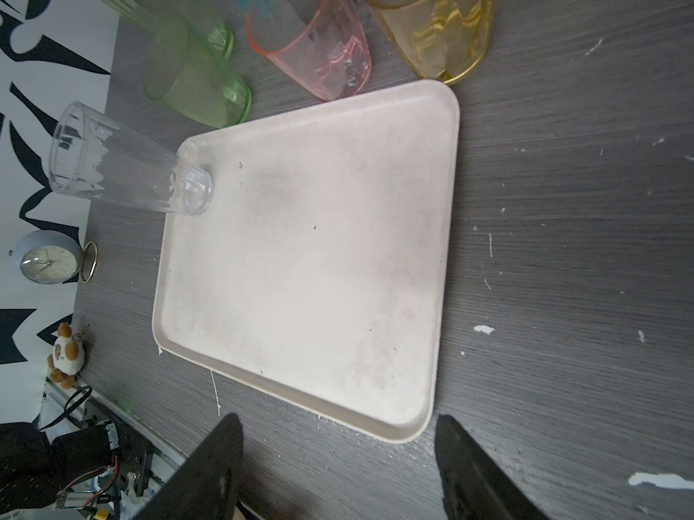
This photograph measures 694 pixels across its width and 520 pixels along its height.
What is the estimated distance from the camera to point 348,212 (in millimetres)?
272

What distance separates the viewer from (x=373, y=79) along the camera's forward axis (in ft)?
0.91

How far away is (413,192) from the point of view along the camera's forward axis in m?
0.24

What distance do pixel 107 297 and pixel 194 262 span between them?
0.846 feet

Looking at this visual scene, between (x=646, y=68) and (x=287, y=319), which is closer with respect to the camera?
(x=646, y=68)

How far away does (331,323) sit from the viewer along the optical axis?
26.9cm

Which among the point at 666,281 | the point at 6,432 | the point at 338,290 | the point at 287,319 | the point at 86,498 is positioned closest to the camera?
the point at 666,281

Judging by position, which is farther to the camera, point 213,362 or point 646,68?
point 213,362

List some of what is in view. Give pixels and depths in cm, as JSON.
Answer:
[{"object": "small white label", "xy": [73, 499], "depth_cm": 37.6}, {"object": "clock", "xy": [47, 261], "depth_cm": 49.0}]

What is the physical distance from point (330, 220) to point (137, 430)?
402 mm

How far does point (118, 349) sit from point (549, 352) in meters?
0.57

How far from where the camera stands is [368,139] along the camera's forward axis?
27.0 cm

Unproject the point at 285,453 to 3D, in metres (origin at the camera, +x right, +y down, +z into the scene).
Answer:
(-0.060, 0.177, 0.283)

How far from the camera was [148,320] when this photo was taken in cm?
42.8

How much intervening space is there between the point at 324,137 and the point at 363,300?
0.518ft

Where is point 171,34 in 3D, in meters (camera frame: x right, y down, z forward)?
(-0.184, -0.221, 0.306)

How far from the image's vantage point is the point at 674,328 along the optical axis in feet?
0.53

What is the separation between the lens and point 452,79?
0.24 m
